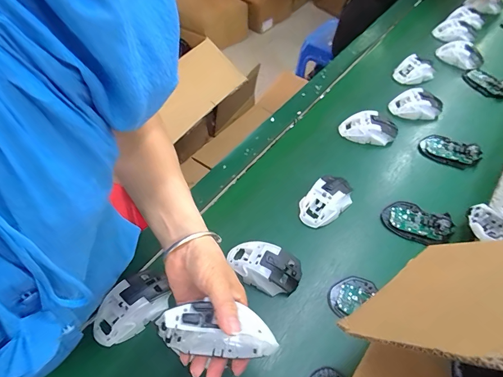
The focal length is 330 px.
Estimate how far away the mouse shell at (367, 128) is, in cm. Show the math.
Endpoints: (338, 126), (397, 133)
Actual span ≈ 12.3 cm
Span in pixels = √((397 − 338)² + (133 − 126)²) = 59 px
Depth = focal length × actual span / span in pixels = 330 × 12.3 / 59 = 68.8 cm
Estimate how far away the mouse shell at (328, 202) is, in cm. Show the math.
Endpoints: (345, 180), (303, 223)
Actual span ≈ 10.7 cm
Span in pixels = √((345 − 303)² + (223 − 180)²) = 60 px
Depth = focal length × actual span / span in pixels = 330 × 10.7 / 60 = 58.8 cm
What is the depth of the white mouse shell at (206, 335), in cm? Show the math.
Endpoints: (154, 323), (274, 335)
Actual span ≈ 11.8 cm
Span in pixels = √((274 − 154)² + (335 − 323)²) = 121 px
Depth = focal length × actual span / span in pixels = 330 × 11.8 / 121 = 32.2 cm
